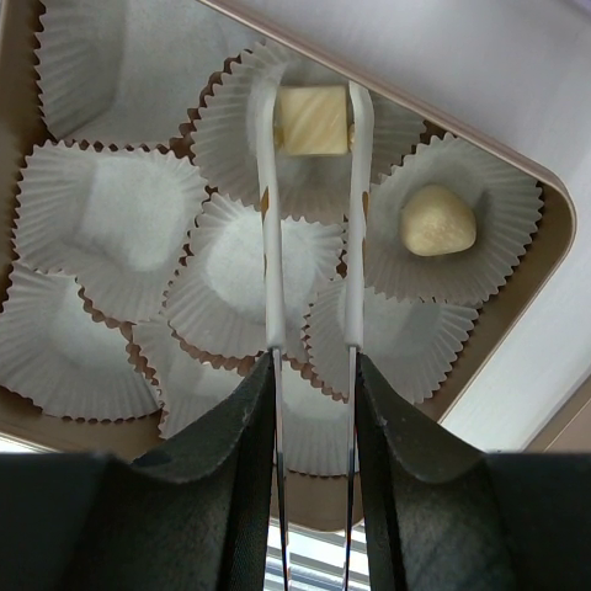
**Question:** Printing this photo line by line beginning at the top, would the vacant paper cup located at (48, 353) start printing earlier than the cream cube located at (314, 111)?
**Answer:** no

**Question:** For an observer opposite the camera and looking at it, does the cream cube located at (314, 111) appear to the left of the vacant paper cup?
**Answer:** yes

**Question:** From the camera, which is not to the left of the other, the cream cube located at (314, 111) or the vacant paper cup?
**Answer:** the cream cube

